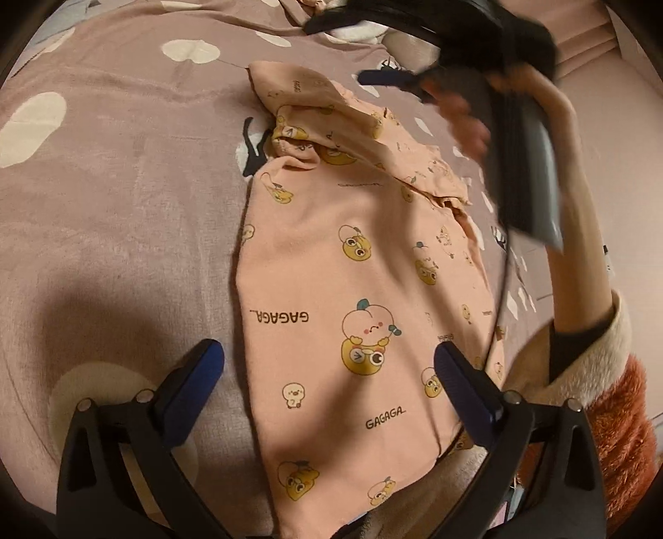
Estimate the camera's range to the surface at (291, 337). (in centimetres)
12.4 cm
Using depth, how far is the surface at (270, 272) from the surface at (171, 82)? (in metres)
0.180 m
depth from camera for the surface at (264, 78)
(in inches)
6.7 in
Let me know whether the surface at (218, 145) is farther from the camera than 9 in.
No
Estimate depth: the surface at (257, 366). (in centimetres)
10.8 cm
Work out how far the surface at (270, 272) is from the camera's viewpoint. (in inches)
5.2 in
